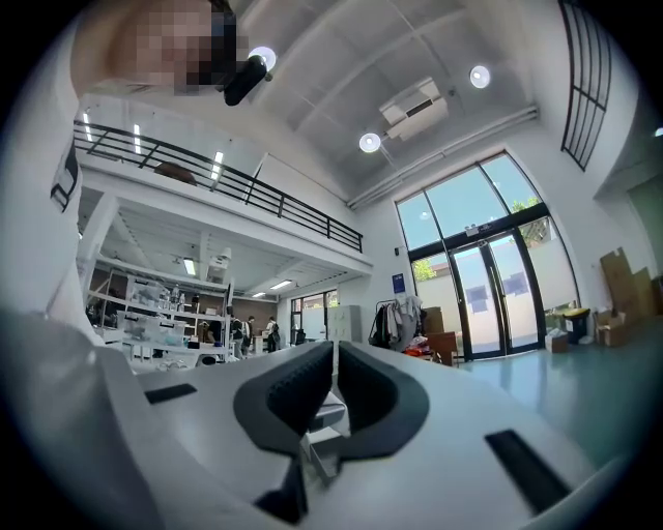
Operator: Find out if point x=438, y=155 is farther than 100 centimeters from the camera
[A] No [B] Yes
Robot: [B] Yes
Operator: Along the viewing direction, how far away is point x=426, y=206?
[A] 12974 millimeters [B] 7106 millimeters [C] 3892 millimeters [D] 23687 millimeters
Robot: [C] 3892 millimeters
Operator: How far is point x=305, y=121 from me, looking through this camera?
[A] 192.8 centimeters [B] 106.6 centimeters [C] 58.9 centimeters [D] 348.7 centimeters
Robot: [D] 348.7 centimeters
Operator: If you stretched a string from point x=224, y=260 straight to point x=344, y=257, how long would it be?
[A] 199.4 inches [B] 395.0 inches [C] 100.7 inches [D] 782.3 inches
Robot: [C] 100.7 inches
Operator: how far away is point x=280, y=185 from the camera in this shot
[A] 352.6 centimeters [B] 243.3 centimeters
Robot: [A] 352.6 centimeters
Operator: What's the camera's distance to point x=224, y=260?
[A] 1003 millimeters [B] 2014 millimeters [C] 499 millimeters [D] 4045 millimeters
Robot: [B] 2014 millimeters
